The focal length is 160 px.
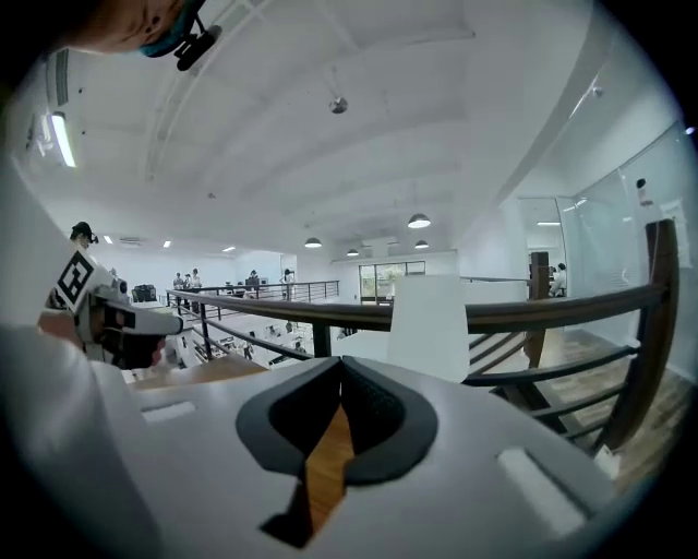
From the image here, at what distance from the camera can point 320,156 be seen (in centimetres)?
299.0

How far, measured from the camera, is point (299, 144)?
102.52 inches

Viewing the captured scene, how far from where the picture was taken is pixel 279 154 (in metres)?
2.78

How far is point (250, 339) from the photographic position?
2.863ft

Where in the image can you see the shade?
(429, 325)

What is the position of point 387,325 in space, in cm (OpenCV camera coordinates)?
(11.5, 14.4, 47.3)

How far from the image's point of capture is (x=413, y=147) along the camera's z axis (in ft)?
8.79

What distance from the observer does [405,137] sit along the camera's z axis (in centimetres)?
243.8

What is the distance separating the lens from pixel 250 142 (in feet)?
7.50

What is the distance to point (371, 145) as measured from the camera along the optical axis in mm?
2727
